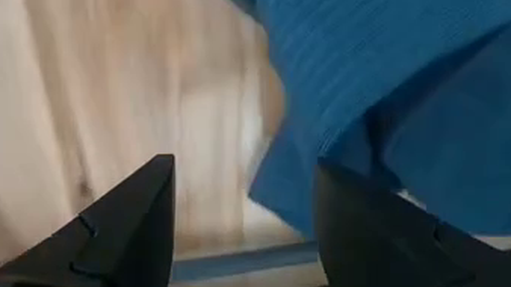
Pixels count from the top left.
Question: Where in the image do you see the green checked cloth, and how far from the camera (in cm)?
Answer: I'd need a view that shows the green checked cloth, and this one doesn't.

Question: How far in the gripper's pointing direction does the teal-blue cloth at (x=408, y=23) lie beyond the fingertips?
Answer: 4.9 cm

